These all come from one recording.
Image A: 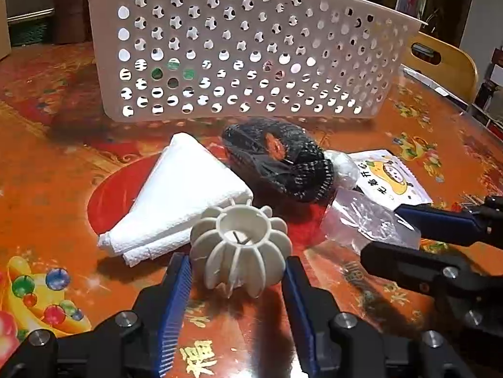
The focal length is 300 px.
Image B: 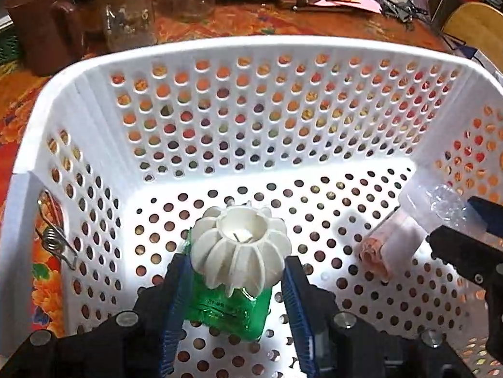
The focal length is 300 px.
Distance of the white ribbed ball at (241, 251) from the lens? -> 106 mm
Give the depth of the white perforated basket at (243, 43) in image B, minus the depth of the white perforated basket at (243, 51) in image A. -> -53 mm
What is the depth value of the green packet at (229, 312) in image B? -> 161 mm
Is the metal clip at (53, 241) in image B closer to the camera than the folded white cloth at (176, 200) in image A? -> Yes
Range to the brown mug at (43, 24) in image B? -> 248 mm
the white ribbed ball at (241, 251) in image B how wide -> 40 mm
